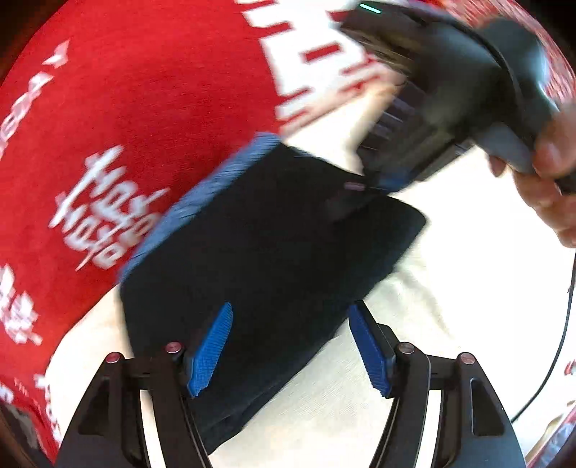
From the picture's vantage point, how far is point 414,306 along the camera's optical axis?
7.07 inches

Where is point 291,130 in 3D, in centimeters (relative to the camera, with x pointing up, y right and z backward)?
(17.7, 0.3, -32.0)

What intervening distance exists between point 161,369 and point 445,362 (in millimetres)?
113

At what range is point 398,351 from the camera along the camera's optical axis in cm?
7.2

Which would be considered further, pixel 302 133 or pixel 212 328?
pixel 302 133

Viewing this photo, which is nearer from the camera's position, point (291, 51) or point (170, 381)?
point (170, 381)

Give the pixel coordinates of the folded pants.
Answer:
(273, 252)

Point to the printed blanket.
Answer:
[126,108]

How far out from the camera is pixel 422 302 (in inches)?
7.06

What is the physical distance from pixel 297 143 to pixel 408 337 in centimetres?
29.4

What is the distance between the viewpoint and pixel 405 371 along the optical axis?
0.062m

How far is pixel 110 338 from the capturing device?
277 mm

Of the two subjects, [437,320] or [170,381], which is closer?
[170,381]

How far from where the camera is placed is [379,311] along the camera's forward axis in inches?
7.35

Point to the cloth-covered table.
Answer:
(468, 288)

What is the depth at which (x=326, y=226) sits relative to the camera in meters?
0.200

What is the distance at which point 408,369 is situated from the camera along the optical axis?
61 millimetres

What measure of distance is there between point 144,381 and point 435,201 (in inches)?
12.24

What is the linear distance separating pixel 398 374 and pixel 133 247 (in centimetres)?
37.1

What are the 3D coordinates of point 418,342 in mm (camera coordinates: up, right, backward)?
(-94, 121, -165)
